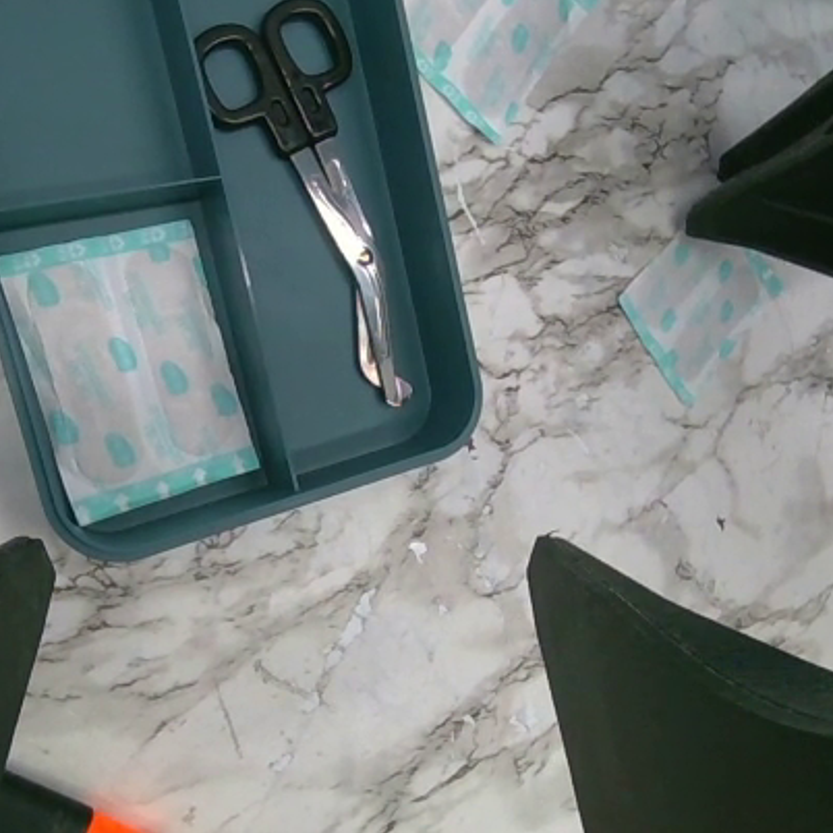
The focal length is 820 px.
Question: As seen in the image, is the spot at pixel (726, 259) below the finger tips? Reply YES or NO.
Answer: NO.

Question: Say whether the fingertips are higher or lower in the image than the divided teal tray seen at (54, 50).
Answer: The fingertips are lower in the image.

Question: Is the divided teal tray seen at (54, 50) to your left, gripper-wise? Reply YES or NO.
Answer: YES

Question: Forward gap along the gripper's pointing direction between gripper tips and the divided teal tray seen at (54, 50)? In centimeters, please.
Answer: The approach-axis offset between the TCP and the divided teal tray seen at (54, 50) is 18.0 cm.

